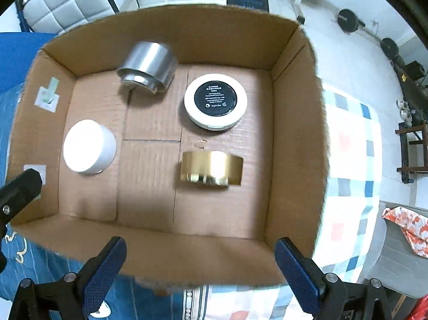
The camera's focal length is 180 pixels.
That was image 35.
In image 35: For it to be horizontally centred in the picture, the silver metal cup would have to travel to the right.
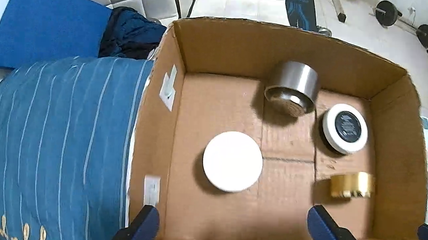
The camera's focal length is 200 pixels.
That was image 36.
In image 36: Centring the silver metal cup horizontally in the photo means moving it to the left.
